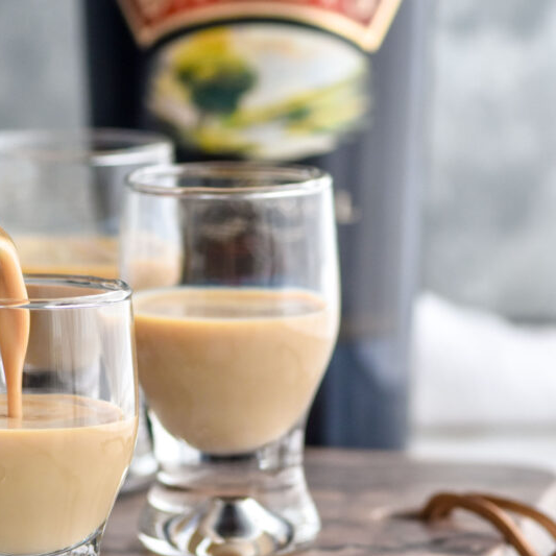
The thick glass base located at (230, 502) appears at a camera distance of 0.44m.
